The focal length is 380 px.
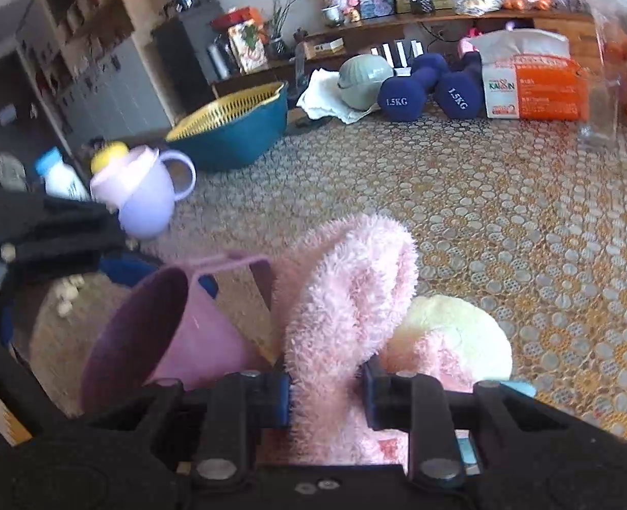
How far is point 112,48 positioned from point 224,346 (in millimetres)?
3627

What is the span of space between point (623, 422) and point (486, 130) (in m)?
0.358

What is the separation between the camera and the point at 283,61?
206.2 centimetres

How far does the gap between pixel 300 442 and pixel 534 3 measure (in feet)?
5.774

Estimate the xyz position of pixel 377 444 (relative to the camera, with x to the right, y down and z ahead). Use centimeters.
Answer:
(2.0, 5.9, 10.7)

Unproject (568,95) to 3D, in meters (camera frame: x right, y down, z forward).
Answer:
(0.294, -0.191, 0.343)

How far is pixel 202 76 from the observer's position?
93.08 inches

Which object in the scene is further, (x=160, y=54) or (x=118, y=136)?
(x=118, y=136)

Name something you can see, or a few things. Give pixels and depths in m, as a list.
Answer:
- fluffy pink cloth [353,290]: 0.125 m

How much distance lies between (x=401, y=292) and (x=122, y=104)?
3845 millimetres

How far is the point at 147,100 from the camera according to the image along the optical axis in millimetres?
2909

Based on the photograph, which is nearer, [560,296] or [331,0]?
[560,296]

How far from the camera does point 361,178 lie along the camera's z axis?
1.291 ft

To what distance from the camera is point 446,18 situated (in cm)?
132.4

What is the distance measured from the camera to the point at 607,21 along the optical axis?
28.6 cm

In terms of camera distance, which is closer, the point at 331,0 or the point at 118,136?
the point at 331,0

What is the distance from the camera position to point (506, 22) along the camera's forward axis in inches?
48.15

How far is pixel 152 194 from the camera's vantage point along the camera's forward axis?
0.412 m
